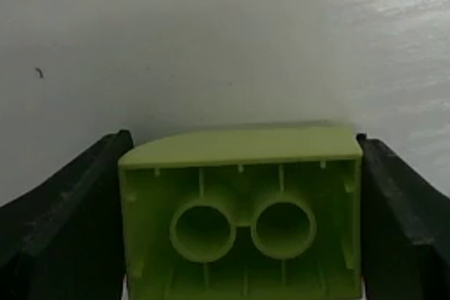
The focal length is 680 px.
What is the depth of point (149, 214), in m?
0.130
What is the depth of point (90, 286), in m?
0.112
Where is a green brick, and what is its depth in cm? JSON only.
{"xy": [243, 215], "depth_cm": 12.8}
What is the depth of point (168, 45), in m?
0.147
